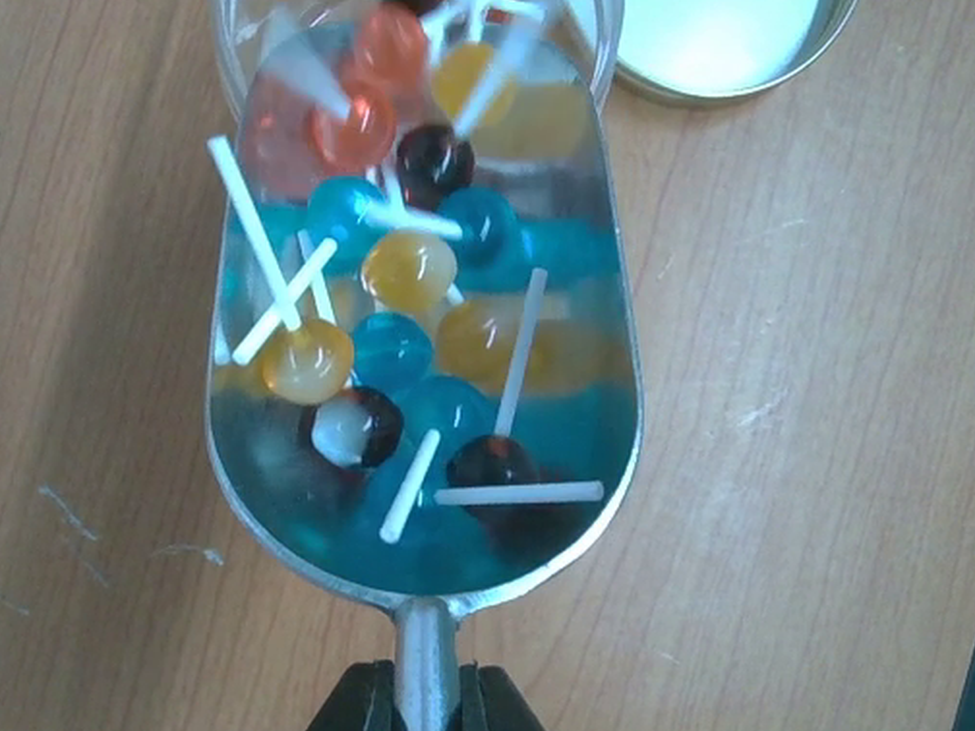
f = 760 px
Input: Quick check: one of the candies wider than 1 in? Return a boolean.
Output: False
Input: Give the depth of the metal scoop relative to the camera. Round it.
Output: 4 in
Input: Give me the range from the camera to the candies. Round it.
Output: 5 in
